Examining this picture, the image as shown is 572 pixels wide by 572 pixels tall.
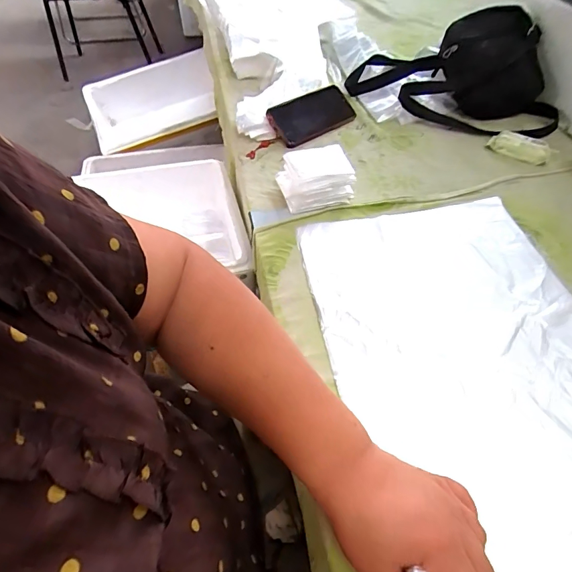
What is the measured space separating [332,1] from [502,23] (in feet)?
1.462

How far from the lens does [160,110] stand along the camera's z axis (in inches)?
63.42

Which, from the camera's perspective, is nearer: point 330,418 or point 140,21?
point 330,418

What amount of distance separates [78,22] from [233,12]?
1838 millimetres

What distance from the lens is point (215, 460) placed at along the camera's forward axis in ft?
1.306

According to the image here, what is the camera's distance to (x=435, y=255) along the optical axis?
0.499 meters

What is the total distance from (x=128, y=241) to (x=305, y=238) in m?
0.297

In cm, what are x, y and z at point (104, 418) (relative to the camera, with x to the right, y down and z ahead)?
(-9.1, 6.6, 19.4)

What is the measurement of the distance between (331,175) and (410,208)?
12.9 centimetres

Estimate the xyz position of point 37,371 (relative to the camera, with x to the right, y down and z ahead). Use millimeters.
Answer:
(-110, 38, 171)

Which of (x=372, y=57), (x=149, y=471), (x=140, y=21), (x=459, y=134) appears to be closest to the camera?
(x=149, y=471)

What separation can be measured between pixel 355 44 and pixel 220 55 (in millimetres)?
308

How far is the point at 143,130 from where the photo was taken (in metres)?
1.710

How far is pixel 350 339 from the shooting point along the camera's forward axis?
1.407ft

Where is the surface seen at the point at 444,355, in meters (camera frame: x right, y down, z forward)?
(0.171, 0.075, 0.417)

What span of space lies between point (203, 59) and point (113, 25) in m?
1.247

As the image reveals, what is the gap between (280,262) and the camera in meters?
0.509

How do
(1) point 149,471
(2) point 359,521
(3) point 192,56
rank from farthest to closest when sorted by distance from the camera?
(3) point 192,56
(2) point 359,521
(1) point 149,471

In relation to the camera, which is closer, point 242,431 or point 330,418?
point 330,418

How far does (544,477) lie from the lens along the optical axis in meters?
0.337

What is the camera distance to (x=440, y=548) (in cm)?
25.1

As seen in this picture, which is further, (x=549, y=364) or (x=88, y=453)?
(x=549, y=364)

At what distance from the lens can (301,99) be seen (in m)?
0.709
